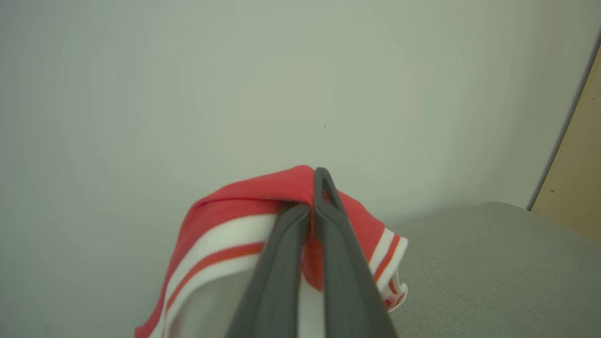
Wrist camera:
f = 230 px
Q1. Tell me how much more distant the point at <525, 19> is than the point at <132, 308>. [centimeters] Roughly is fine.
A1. 10 cm

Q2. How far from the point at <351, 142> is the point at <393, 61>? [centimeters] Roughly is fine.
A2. 17 cm

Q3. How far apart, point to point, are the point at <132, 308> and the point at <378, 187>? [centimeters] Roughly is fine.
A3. 56 cm

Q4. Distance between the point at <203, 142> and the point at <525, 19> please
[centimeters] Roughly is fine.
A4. 73 cm

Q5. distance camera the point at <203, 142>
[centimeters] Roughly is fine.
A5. 40 cm

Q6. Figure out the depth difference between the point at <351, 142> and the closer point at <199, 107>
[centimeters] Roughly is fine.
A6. 13 cm

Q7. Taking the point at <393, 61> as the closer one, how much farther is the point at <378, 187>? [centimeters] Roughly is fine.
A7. 14 cm

